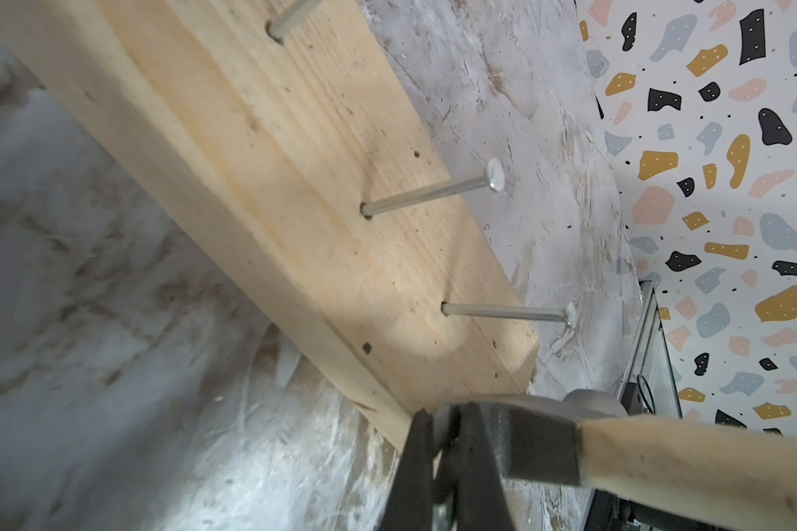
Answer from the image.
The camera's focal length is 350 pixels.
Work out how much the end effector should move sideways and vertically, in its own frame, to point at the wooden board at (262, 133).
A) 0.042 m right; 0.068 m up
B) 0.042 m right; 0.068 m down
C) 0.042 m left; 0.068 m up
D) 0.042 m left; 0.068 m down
C
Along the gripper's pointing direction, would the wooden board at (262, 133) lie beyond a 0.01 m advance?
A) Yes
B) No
A
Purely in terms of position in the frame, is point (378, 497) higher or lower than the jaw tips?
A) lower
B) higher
A
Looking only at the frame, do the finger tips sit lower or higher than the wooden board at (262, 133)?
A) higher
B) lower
B
